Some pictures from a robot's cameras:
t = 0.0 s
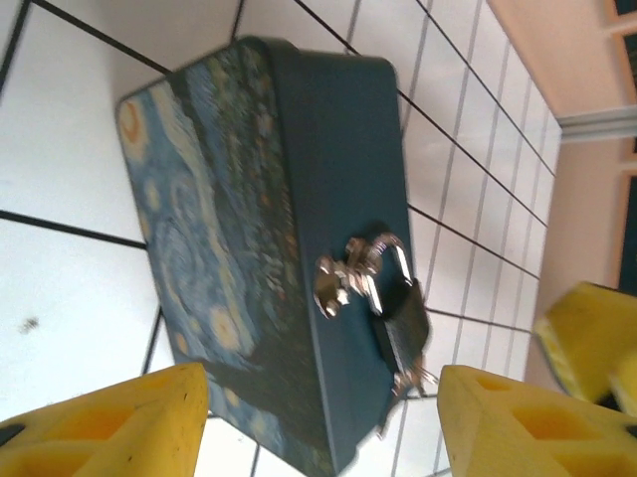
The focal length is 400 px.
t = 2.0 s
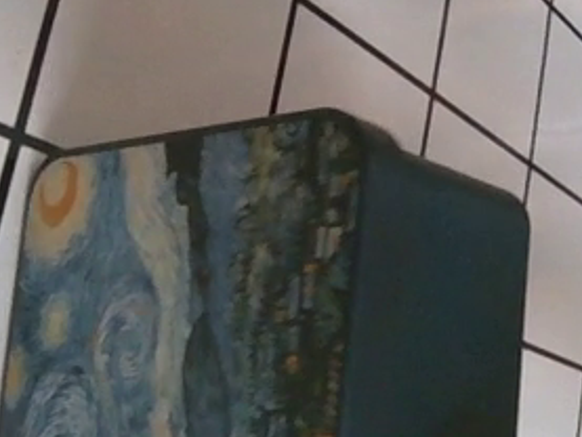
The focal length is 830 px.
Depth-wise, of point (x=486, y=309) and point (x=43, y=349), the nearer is point (x=486, y=309).
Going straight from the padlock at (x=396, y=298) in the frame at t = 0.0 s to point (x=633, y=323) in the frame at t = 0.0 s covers 8.8 centimeters.
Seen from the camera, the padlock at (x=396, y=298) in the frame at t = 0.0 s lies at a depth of 16.7 centimeters.
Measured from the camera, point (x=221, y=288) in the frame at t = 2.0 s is 18.6 centimeters away.
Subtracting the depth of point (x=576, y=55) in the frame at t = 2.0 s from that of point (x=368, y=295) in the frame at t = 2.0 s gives -36.2 centimeters.
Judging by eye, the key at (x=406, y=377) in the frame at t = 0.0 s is 17.6 centimeters from the camera.
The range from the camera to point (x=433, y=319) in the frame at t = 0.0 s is 45.9 centimeters.
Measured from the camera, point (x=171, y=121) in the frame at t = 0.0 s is 16.6 centimeters away.
